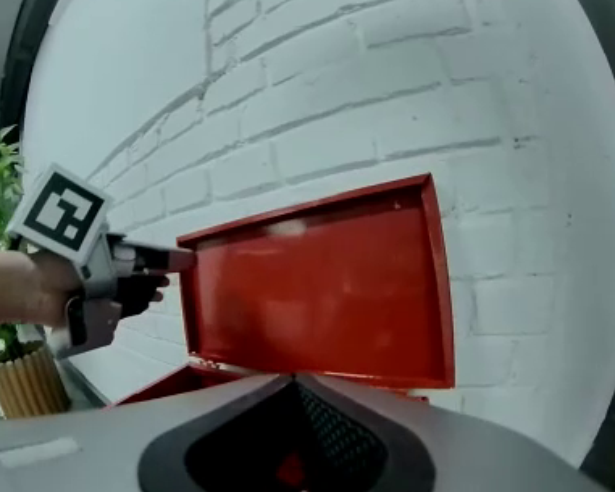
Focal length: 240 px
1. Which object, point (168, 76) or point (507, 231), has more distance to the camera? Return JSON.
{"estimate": "point (168, 76)"}
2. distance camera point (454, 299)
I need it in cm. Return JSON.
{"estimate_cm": 22.2}
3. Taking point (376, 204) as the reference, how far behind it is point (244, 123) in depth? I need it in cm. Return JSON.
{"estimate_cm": 7.4}
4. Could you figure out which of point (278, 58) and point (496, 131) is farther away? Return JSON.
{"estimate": "point (278, 58)"}
